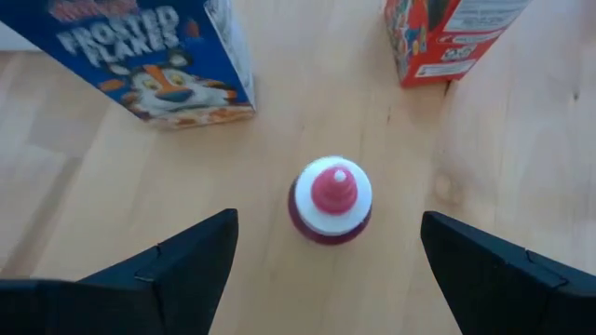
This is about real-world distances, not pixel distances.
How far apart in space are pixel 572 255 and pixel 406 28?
177 mm

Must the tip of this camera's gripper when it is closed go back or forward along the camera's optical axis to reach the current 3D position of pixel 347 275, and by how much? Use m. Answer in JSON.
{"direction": "forward", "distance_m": 0.078}

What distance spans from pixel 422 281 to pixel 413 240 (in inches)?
0.99

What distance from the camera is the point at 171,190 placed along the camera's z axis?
0.205 metres

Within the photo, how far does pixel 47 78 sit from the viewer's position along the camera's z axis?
23.0cm

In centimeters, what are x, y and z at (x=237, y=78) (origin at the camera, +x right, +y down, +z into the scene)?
(-3.5, -5.1, 16.6)

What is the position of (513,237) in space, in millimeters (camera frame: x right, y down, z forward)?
(135, 43, 190)

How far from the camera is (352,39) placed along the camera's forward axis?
9.08 inches

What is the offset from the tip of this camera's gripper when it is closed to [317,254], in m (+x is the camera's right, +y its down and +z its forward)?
(0.000, 0.034, 0.082)

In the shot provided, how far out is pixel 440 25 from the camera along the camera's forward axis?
0.511 ft

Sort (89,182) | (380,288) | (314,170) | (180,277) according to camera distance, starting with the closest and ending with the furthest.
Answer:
(180,277), (314,170), (380,288), (89,182)

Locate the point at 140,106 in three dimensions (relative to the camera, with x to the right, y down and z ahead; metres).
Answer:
(-0.095, -0.038, 0.178)

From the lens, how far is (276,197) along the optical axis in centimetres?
20.1

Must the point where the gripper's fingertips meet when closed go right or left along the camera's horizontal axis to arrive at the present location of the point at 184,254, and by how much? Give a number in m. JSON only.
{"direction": "left", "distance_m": 0.037}

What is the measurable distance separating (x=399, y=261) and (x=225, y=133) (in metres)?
0.145

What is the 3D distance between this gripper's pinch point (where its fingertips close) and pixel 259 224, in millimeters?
97

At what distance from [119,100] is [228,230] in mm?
123

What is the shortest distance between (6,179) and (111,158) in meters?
0.075

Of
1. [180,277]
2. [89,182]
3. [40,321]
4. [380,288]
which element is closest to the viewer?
[40,321]

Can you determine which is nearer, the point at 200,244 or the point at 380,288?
the point at 200,244

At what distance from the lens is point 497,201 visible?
7.72 inches

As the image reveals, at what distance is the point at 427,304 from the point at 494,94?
153mm

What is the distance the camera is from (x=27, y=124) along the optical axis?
8.70 inches

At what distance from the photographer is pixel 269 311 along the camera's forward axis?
7.23 inches

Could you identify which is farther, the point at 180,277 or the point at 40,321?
the point at 180,277

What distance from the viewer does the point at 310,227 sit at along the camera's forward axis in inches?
4.12
